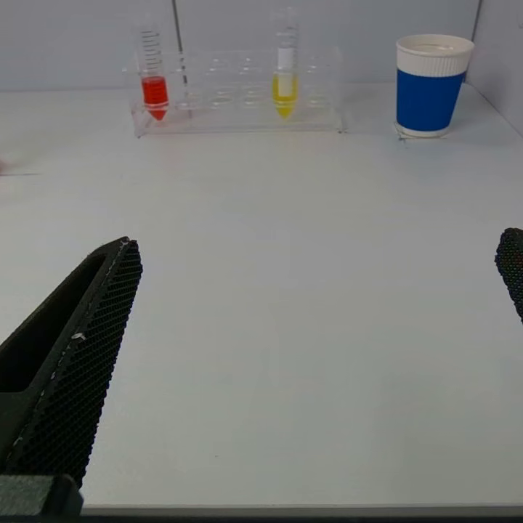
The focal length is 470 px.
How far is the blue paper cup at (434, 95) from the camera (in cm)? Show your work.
Actual size ≈ 10.8 cm
Edge pixels: (434, 137), (435, 35)
Apparent size = √((435 - 434)² + (137 - 35)²) = 102 px
Depth = focal length × actual size / apparent size = 470 × 10.8 / 102 = 49.8 cm
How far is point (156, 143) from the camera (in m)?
0.52
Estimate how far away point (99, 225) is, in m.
0.40
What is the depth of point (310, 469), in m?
0.22
